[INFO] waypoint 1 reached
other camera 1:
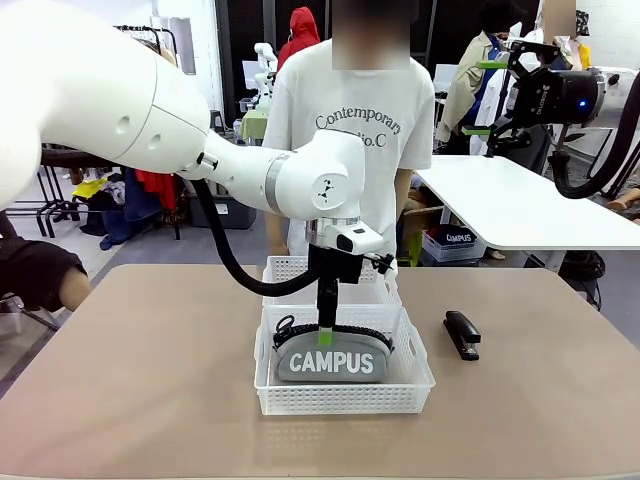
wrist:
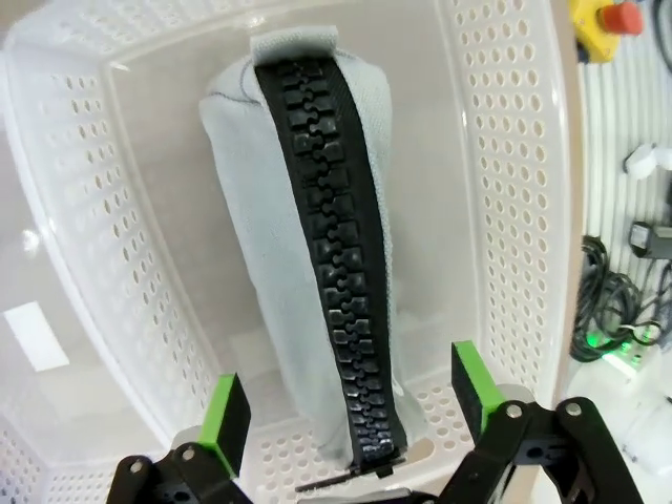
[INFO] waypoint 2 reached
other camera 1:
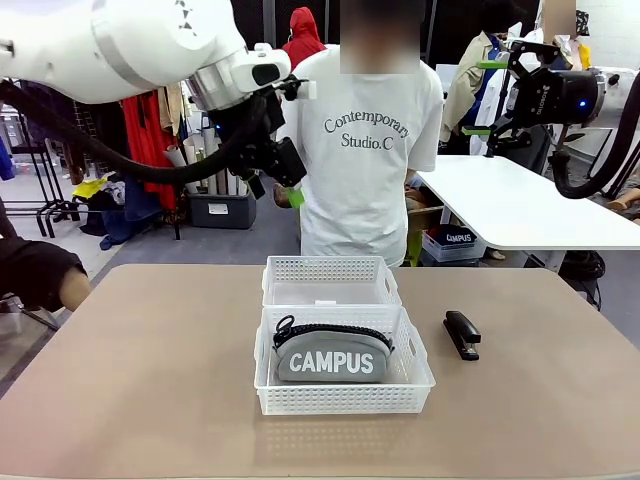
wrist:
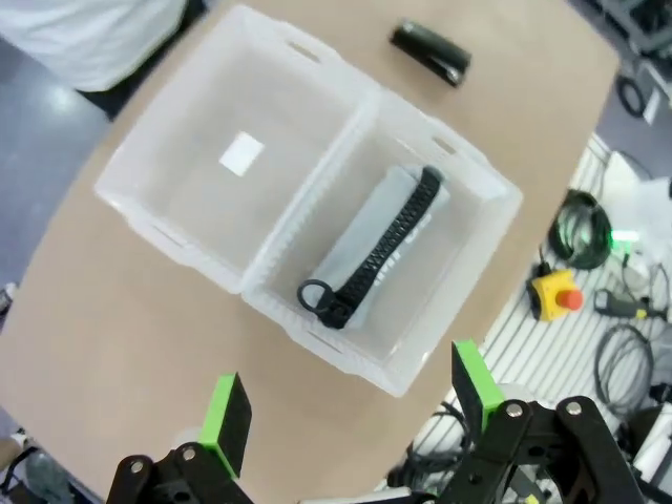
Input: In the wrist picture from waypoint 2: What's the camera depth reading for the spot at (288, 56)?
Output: about 0.444 metres
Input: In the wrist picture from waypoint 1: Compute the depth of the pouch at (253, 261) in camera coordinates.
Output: about 0.194 metres
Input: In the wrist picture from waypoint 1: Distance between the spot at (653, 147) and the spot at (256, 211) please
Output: about 0.521 metres
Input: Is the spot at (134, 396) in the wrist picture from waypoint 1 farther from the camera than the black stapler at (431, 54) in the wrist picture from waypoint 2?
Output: no
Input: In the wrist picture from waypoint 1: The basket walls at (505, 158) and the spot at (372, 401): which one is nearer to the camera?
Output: the spot at (372, 401)
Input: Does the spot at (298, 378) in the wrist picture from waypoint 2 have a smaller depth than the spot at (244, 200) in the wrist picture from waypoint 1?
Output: no
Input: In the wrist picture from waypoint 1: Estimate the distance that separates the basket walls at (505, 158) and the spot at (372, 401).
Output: about 0.138 metres
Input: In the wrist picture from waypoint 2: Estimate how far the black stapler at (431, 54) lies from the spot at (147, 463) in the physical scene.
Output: about 0.534 metres
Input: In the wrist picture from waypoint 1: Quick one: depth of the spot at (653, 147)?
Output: about 0.372 metres
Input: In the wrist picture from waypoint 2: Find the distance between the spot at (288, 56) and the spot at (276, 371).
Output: about 0.406 metres
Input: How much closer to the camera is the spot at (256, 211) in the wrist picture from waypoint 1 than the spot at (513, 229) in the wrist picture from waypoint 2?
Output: 0.328 metres
